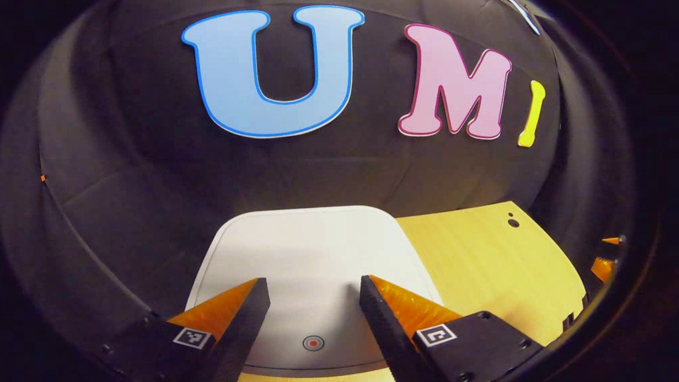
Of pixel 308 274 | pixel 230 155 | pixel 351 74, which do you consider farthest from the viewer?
pixel 230 155

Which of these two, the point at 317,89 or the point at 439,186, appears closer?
the point at 317,89

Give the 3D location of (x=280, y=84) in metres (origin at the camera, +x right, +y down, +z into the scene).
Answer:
(-0.103, -0.223, 0.338)

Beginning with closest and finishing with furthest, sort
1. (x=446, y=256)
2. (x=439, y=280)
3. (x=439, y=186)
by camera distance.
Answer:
(x=439, y=280)
(x=446, y=256)
(x=439, y=186)

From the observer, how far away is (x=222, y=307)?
0.090 m

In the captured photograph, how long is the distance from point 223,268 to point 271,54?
0.383 metres

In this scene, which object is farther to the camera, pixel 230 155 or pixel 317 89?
pixel 230 155

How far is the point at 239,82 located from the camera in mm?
313

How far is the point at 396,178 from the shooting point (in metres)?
0.561

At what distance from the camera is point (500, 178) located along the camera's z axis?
0.670 m

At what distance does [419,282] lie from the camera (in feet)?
0.550

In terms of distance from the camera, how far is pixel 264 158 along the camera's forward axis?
17.20 inches

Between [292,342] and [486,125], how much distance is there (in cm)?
66.4

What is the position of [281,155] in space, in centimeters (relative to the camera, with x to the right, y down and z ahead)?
(-12.3, -8.7, 44.2)

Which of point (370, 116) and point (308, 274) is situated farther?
point (370, 116)

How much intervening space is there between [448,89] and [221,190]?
23.98 inches

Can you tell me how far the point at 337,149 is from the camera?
0.463 m

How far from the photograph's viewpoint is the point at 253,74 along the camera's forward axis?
1.018 feet

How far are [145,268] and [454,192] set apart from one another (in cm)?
108.2

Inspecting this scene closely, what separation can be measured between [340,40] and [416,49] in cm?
16.3

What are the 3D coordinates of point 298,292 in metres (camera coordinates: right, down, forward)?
(-0.032, 0.097, 0.160)

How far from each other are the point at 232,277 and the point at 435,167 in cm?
57.0

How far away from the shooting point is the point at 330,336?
0.124 m
